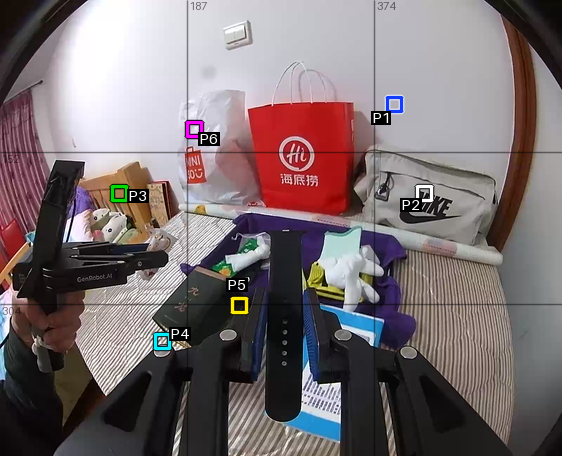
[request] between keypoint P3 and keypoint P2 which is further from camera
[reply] keypoint P3
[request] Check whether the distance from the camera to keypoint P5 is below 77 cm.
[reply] yes
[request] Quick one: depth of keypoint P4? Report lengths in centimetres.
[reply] 29.2
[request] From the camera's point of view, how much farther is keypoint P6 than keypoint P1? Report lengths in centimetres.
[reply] 7.3
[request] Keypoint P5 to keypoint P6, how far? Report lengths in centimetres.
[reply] 45.2
